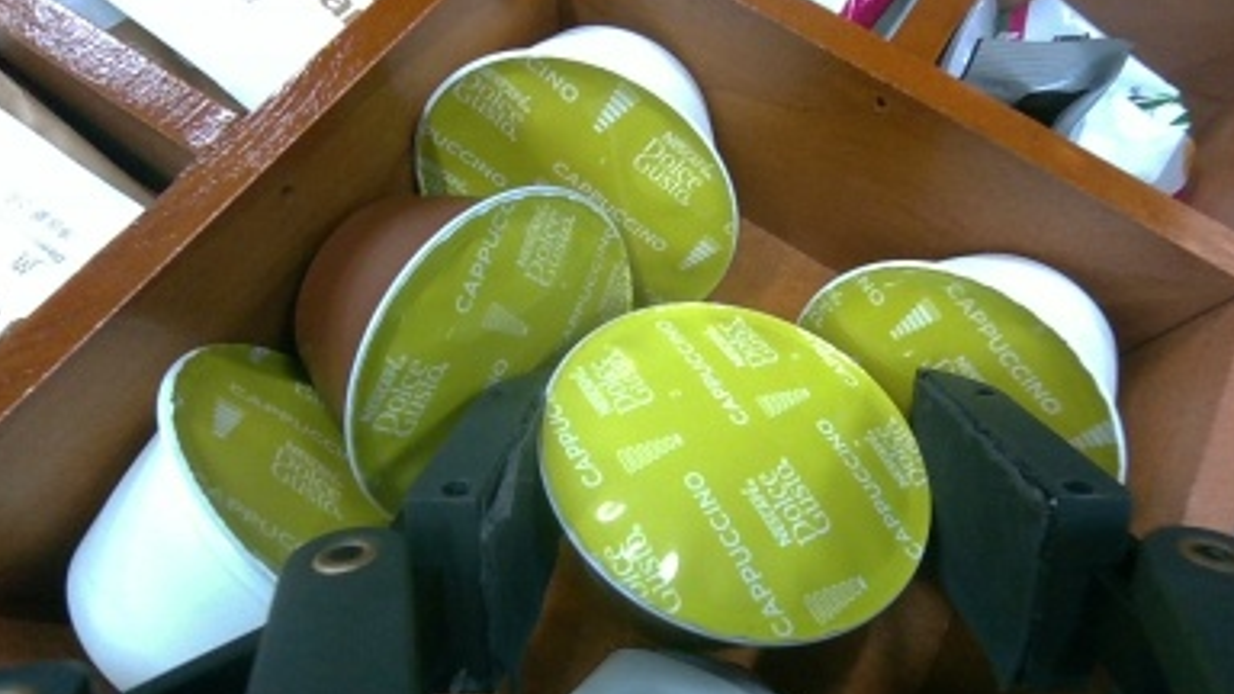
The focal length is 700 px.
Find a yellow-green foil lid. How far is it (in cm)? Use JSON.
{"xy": [515, 281], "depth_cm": 9.4}
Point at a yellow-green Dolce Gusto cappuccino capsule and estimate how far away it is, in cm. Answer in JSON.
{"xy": [711, 502], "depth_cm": 7.6}
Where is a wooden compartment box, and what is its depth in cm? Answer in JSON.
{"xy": [888, 165], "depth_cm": 11.5}
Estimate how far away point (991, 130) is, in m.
0.101
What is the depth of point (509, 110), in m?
0.101
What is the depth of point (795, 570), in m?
0.074
